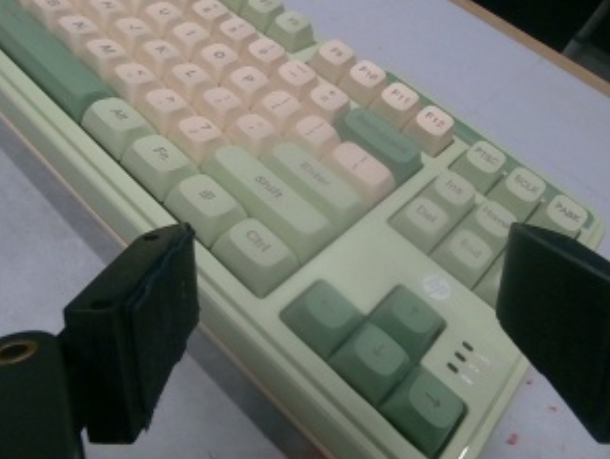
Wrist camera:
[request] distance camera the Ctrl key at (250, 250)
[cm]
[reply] 13.7
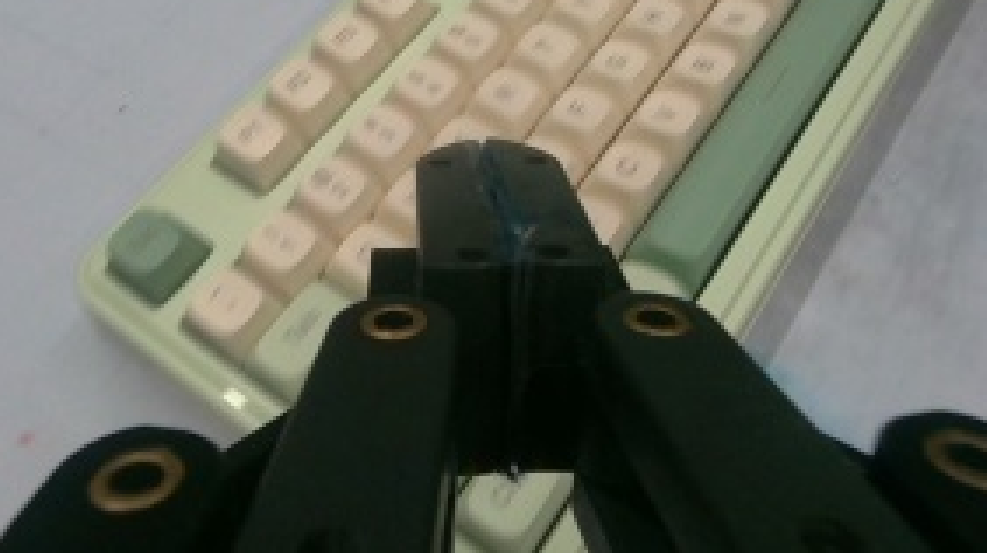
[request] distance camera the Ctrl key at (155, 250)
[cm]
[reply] 17.8
